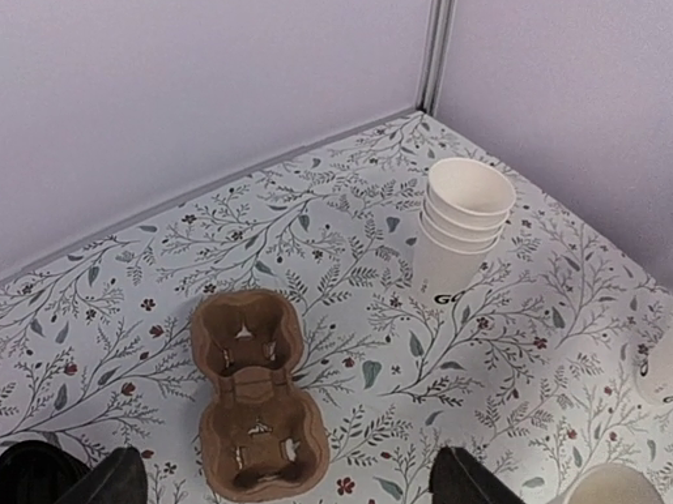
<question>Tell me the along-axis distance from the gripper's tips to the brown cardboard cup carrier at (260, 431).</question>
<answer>~8.6 inches</answer>
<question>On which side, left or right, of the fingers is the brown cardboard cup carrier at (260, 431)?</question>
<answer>left</answer>
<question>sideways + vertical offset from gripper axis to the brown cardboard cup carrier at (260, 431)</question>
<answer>left: 1.0 inches, down: 9.3 inches</answer>
